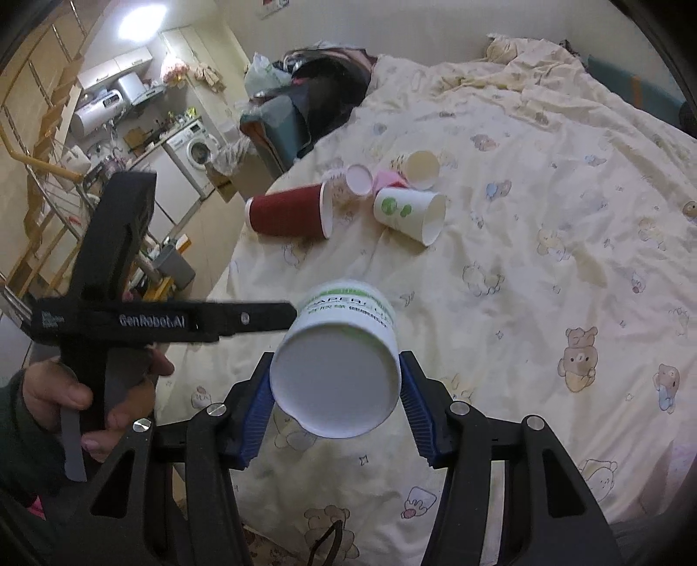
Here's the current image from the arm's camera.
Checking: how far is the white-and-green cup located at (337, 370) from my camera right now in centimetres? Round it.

10

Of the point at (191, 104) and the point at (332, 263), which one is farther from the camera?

point at (191, 104)

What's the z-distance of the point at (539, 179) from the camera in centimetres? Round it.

32

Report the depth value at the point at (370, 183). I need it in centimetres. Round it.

41

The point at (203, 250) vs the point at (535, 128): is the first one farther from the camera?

yes

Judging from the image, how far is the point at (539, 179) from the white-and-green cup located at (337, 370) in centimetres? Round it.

44

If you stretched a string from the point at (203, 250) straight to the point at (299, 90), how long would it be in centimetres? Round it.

140

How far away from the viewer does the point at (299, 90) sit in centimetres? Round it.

66

